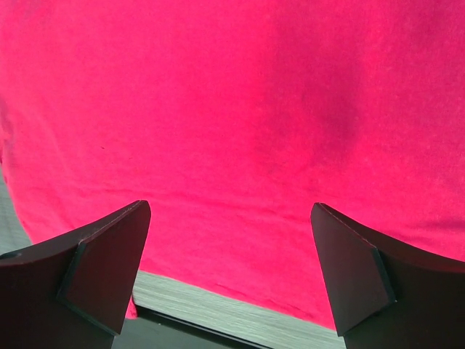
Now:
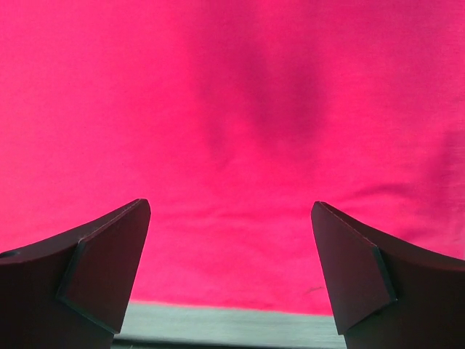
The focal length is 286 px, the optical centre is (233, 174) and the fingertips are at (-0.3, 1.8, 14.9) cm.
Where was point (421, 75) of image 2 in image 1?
out of view
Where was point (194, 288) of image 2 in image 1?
[238, 280]
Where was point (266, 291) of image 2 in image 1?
[310, 300]
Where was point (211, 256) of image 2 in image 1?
[265, 253]
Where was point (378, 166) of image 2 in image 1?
out of view
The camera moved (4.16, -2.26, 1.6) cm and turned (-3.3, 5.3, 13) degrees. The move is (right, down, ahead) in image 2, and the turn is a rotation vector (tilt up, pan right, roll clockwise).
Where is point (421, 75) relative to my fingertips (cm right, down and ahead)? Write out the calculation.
Match in image 1: out of view, so can't triangulate
Depth ≈ 17.7 cm
Right of the camera ≈ 11.8 cm
Down from the camera ≈ -6.2 cm
From the fingertips = (right, down, depth) - fingertips = (11.8, -6.2, 17.7) - (-0.3, 1.8, 14.9) = (12.1, -8.0, 2.8) cm
Between the fingers? no
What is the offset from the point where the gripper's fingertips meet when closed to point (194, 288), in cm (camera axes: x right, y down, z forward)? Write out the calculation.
Match in image 1: (238, 280)
Lens distortion: small
With the camera's turn undone = (238, 280) rotated by (3.3, -5.3, -13) degrees = (233, 261)
Parallax in x = 233 - 194 = 39 px
Pixels from centre = 233 - 233 = 0 px
Depth = (focal length * move right - pixels from centre * move ahead) / parallax = (286 * 4.16 - 0 * 1.6) / 39 = (1189.76 - 0) / 39 = 1189.76 / 39 = 30.5 cm
Right of the camera = (x - centre x) * depth / focal length = (194 - 233) * 30.5 / 286 = -4.2 cm
Down from the camera = (y - centre y) * depth / focal length = (288 - 174) * 30.5 / 286 = 12.2 cm
From the fingertips = (right, down, depth) - fingertips = (-4.2, 12.2, 30.5) - (-0.3, 1.8, 14.9) = (-3.9, 10.4, 15.6) cm
Between the fingers? no
